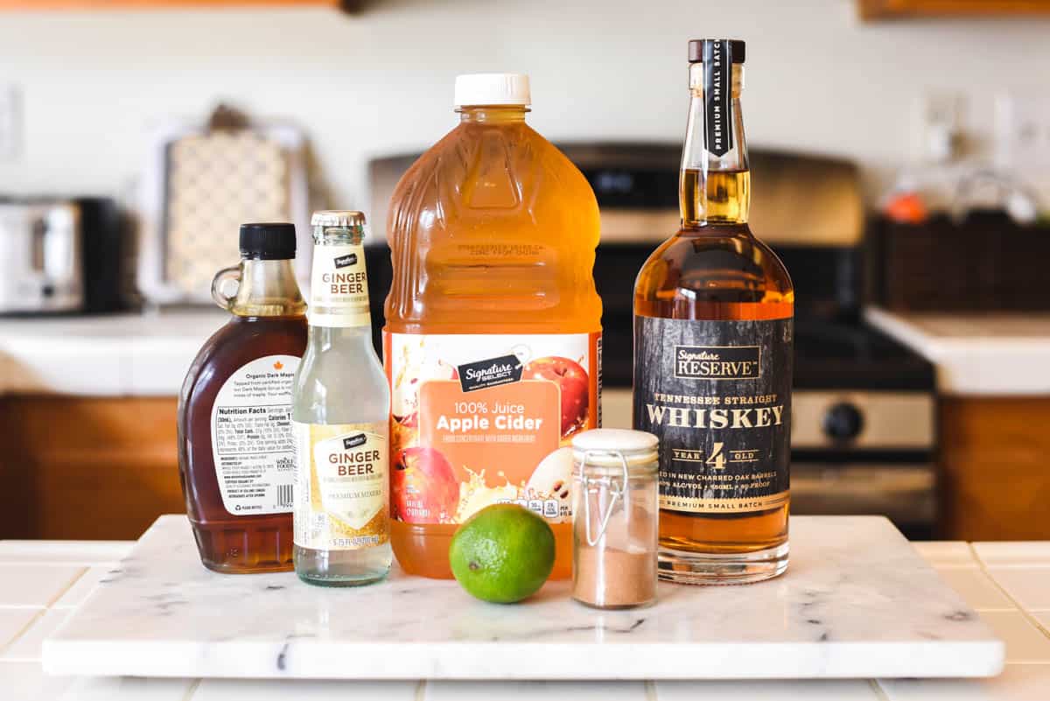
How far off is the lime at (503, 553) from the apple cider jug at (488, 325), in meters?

0.131

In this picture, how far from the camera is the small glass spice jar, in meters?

0.907

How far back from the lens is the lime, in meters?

0.901

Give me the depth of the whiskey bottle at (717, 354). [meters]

0.934

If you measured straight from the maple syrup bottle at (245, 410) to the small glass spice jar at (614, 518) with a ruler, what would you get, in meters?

0.211

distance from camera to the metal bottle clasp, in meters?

0.904

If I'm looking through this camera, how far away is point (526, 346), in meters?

0.948

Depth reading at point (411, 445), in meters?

0.959

